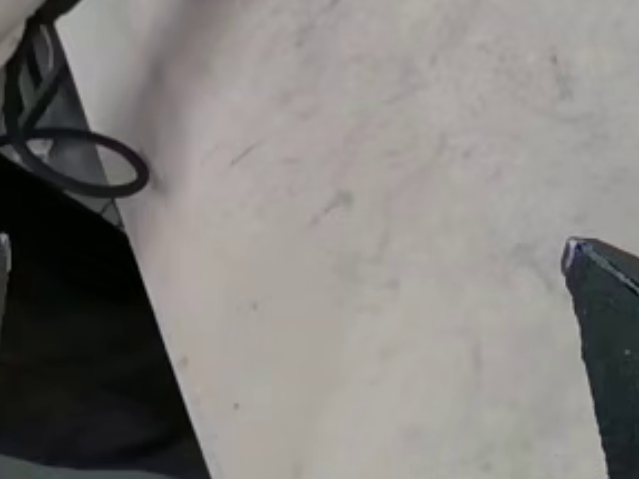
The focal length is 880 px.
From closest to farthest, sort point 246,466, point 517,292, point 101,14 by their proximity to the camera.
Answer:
point 517,292
point 246,466
point 101,14

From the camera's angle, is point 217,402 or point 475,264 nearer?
point 475,264

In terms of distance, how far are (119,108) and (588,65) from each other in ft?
0.72

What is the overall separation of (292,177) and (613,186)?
4.08 inches

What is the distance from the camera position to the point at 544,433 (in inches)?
7.51

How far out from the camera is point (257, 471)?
0.25m

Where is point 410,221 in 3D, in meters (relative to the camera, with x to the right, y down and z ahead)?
(0.023, -0.005, 0.234)

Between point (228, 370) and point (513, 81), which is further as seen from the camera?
point (228, 370)

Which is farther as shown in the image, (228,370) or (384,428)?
(228,370)

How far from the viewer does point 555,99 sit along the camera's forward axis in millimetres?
213

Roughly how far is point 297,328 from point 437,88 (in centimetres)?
7.7

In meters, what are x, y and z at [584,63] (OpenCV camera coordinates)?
(0.061, -0.041, 0.210)

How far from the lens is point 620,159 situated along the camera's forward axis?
0.646 feet

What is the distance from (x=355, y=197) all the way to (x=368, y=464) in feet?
0.23

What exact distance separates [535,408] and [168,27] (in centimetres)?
23.4

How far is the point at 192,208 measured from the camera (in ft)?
1.00

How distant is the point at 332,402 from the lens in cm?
23.4

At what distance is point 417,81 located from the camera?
24.6cm

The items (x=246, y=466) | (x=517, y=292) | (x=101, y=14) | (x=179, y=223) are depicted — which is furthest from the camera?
(x=101, y=14)

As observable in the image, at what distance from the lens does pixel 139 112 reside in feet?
1.17

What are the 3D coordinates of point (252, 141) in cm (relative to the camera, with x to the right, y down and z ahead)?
(-2.2, -3.3, 29.3)

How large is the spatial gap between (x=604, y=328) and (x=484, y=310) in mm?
112

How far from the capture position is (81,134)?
1.190ft
